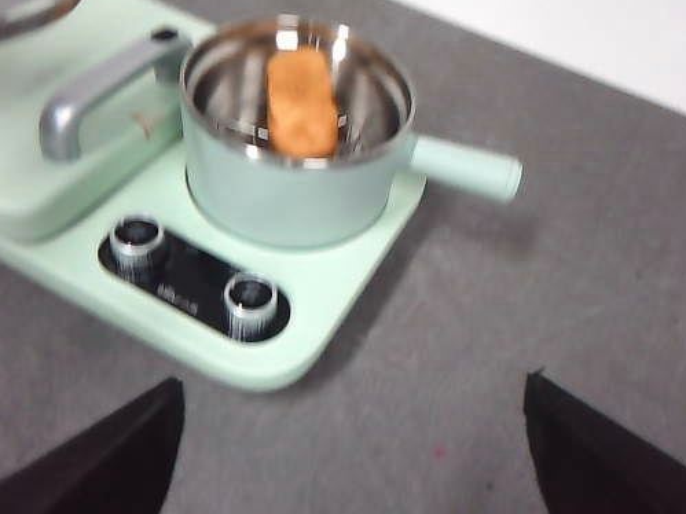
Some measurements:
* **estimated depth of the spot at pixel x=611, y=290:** 20.7 inches
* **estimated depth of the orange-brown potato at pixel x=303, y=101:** 16.1 inches
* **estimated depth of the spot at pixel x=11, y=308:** 17.0 inches
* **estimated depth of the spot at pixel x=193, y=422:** 15.8 inches
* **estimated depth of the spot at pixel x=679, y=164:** 25.6 inches
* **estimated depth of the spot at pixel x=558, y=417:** 4.0 inches
